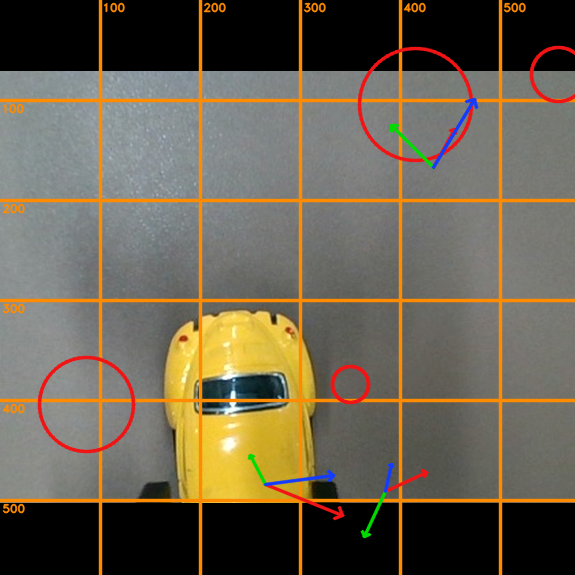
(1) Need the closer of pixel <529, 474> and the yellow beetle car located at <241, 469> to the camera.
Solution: the yellow beetle car located at <241, 469>
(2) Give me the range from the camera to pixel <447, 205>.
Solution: 7.2 inches
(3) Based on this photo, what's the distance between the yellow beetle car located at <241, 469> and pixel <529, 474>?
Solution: 4.5 inches
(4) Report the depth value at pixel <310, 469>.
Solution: 6.2 inches
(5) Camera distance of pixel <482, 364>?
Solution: 7.4 inches
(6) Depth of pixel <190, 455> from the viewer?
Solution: 5.9 inches
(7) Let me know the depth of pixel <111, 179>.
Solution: 6.7 inches
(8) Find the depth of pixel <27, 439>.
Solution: 6.8 inches
